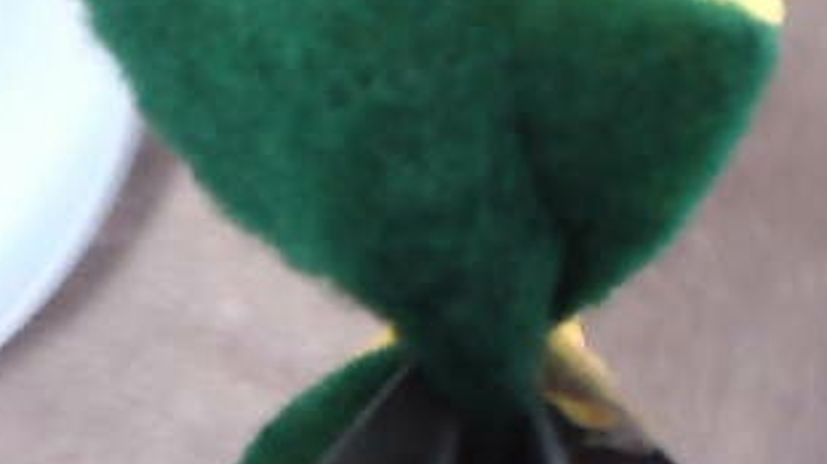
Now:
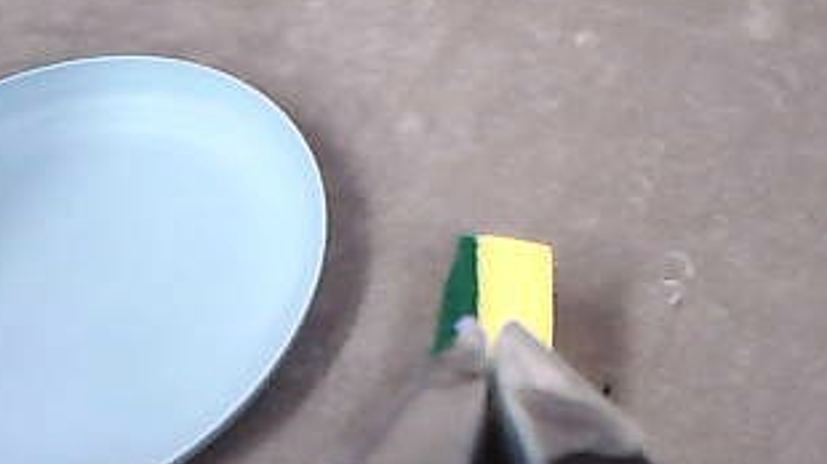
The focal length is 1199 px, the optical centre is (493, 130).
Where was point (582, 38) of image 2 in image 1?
out of view
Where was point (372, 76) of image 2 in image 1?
out of view
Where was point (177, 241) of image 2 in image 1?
out of view
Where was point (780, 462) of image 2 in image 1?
[737, 387]
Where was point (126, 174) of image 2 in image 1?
out of view
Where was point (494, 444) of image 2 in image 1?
on the gripper
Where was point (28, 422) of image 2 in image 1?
out of view
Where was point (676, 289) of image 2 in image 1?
hidden
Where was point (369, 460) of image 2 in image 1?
on the gripper
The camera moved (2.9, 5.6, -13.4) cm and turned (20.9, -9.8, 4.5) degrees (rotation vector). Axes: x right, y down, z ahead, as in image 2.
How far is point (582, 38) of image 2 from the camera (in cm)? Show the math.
Same point in image 1: out of view, so can't triangulate
Depth by eye ≈ 51.3 cm
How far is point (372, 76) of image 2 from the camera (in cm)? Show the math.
Same point in image 1: out of view, so can't triangulate
Depth by eye ≈ 51.1 cm
